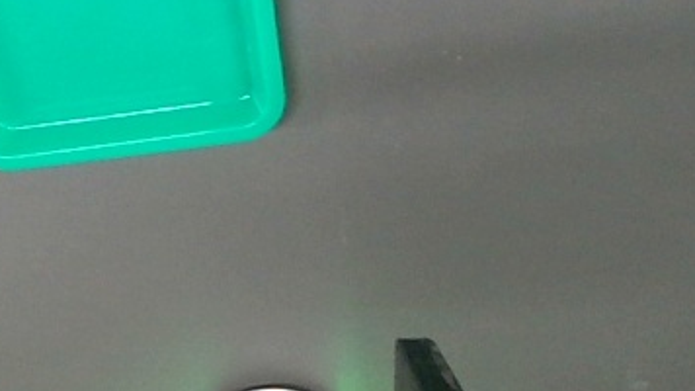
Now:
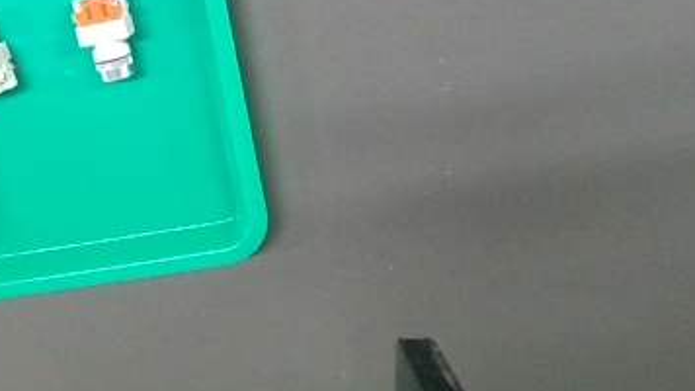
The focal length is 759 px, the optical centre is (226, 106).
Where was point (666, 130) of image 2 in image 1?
[669, 24]
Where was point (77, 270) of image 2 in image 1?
[97, 144]
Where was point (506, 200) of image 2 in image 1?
[511, 85]
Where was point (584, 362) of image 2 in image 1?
[563, 232]
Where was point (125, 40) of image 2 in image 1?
out of view
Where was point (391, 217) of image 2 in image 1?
[401, 99]
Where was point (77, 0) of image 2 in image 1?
out of view
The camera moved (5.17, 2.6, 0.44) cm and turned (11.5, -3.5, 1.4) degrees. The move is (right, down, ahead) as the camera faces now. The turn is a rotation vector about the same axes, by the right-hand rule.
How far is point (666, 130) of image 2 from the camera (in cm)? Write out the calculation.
Same point in image 1: (669, 24)
Lens distortion: small
With the camera's turn undone = (669, 24) rotated by (-11.5, 3.5, -1.4) degrees = (732, 165)
Disparity in x = 732 - 666 = 66 px
Pixels from centre = 732 - 226 = 506 px
Depth = (focal length * move right - pixels from centre * move ahead) / disparity = (759 * 5.17 - 506 * 0.44) / 66 = (3924.03 - 222.64) / 66 = 3701.39 / 66 = 56.1 cm
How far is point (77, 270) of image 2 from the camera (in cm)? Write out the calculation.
Same point in image 1: (97, 144)
Lens distortion: small
With the camera's turn undone = (97, 144) rotated by (-11.5, 3.5, -1.4) degrees = (144, 302)
Disparity in x = 144 - 77 = 67 px
Pixels from centre = 144 - 226 = -82 px
Depth = (focal length * move right - pixels from centre * move ahead) / disparity = (759 * 5.17 - (-82) * 0.44) / 67 = (3924.03 - (-36.08)) / 67 = 3960.11 / 67 = 59.1 cm
